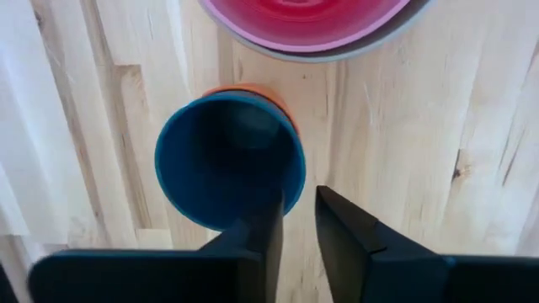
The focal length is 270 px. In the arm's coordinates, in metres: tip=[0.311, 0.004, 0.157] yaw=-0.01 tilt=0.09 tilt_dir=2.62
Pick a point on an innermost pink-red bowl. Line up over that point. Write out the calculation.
Innermost pink-red bowl: pixel (290, 25)
Spot straight below the gripper: (296, 123)
Offset right in the picture ≈ -0.006 m
Offset up in the picture ≈ 0.080 m
Picture right, in the arm's axes = (cos(yaw), sin(yaw)) = (cos(-0.01), sin(-0.01)) = (1.000, -0.010)
Picture up, in the arm's axes = (-sin(yaw), cos(yaw)) = (0.010, 1.000)
Move = offset right · picture right + offset up · picture up = -0.006 · (1.000, -0.010) + 0.080 · (0.010, 1.000) = (-0.005, 0.080) m
New position = tip + move = (0.311, 0.004) + (-0.005, 0.080) = (0.306, 0.084) m
Length of the move = √((-0.005)² + 0.080²) = 0.080 m
Lined up already (within 0.02 m)? 0.080 ≥ 0.02, so no
